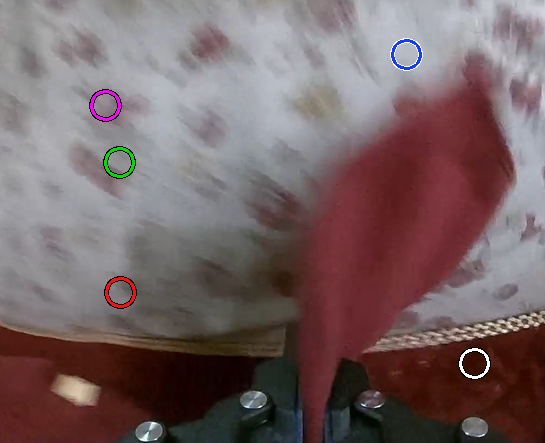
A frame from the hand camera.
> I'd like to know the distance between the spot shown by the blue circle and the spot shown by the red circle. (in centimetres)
roughly 25.1 cm
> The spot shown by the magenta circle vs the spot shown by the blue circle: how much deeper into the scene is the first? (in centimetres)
roughly 4.7 cm
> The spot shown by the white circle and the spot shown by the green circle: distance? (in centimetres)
roughly 26.7 cm
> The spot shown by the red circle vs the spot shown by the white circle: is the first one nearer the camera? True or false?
false
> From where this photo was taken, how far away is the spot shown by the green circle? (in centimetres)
roughly 20.7 cm
